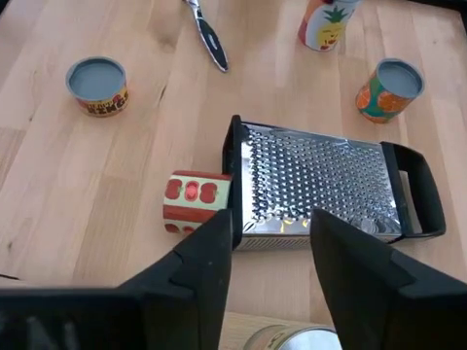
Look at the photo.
Input: Suppose a radar at the camera lens pinged once. Would the echo off the pineapple can near column 318, row 28 arrive before the echo off the carried can near column 279, row 336?
Output: no
Input: If the pineapple can near column 318, row 28 switched sides relative to the gripper, would it end up on the camera's left?
Output: yes
Input: Would a student be correct in claiming the camera is closer to the carried can near column 279, row 336 than to the pineapple can near column 318, row 28?
Output: yes
Input: If a printed copy of the photo were rotated by 180 degrees twice, where would the pineapple can near column 318, row 28 be, right or left?
Output: right
